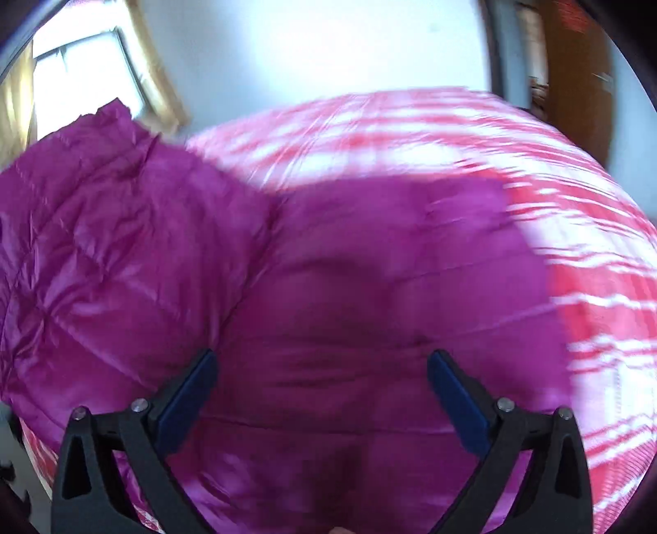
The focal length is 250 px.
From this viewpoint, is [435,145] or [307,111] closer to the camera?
[435,145]

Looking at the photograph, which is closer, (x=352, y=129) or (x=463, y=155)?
(x=463, y=155)

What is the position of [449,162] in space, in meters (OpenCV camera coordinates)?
(0.180, -0.163, 0.290)

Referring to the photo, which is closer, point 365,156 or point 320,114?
point 365,156

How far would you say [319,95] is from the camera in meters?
1.677

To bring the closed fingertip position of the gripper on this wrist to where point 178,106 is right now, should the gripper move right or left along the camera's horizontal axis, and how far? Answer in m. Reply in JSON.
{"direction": "left", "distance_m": 1.045}

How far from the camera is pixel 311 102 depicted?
91.9cm

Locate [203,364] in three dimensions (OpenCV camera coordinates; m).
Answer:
(-0.050, 0.036, 0.094)

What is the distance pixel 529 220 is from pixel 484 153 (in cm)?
18.1

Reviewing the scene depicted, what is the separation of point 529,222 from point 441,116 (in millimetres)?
431

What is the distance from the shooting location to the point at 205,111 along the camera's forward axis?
71.95 inches

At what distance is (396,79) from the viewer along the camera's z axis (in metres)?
1.454

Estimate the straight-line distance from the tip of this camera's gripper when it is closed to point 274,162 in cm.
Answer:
40.4

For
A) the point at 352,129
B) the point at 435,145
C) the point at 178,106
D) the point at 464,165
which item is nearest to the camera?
the point at 464,165

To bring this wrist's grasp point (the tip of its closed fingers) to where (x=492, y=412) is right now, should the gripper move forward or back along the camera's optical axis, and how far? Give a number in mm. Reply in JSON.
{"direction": "back", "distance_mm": 73}

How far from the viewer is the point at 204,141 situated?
0.954 meters

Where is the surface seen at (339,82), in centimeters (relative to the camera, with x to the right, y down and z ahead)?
(15.3, -159.1, 156.6)

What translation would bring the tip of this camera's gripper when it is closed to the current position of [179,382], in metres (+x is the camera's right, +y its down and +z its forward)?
(-0.054, 0.002, -0.051)

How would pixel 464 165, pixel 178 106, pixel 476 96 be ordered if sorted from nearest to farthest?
1. pixel 464 165
2. pixel 476 96
3. pixel 178 106

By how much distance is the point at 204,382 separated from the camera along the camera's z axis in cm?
9.3

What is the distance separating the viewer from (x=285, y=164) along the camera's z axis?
0.397 meters

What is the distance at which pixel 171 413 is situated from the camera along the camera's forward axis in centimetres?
6.3

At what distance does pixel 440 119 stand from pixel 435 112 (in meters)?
0.081

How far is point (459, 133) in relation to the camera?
14.32 inches

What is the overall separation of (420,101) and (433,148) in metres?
0.484

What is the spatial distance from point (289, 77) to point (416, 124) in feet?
5.986

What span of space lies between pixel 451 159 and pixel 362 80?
1.882 metres
